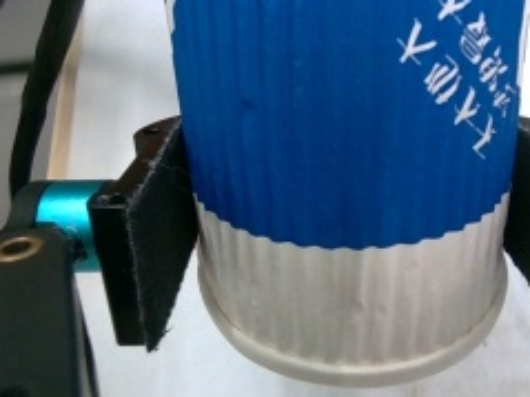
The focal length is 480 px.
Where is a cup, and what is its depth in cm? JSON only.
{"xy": [347, 76], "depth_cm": 7.0}
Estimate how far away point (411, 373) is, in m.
0.089
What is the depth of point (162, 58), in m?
0.349
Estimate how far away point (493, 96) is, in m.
0.078
